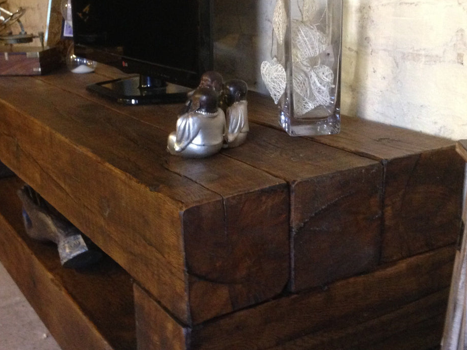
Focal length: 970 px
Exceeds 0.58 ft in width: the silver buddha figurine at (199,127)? no
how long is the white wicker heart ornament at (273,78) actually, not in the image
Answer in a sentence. In real life, the white wicker heart ornament at (273,78) is about 0.2 ft long.
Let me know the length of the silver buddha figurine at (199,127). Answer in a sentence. The estimated length of the silver buddha figurine at (199,127) is 0.4 ft.
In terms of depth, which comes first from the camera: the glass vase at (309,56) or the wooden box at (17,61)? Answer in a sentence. Comparing the glass vase at (309,56) and the wooden box at (17,61), the smaller distance from the camera belongs to the glass vase.
